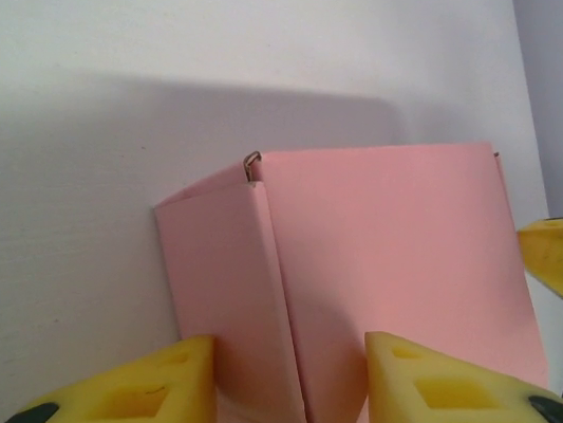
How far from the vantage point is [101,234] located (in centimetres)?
9.8

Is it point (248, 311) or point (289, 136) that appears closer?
point (248, 311)

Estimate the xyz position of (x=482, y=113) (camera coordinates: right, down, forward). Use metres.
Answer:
(0.191, -0.093, 0.393)

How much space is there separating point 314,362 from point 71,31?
95mm

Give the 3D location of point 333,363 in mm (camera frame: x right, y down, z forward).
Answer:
(11, 32, 88)

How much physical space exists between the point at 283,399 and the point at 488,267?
0.11 m

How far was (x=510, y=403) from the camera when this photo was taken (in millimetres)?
63

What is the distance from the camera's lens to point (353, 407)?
9.0 centimetres

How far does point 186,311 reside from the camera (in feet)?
0.34

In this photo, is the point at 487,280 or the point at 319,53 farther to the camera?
the point at 319,53

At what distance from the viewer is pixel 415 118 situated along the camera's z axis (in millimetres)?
260

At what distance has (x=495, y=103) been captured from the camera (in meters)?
0.45

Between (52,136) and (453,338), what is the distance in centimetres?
12.6

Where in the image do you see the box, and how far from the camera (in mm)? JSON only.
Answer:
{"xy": [396, 236], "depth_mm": 116}

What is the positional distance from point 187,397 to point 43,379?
3.7cm

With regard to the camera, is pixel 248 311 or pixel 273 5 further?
pixel 273 5

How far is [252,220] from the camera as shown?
8.2cm

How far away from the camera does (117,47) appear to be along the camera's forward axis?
0.11 m
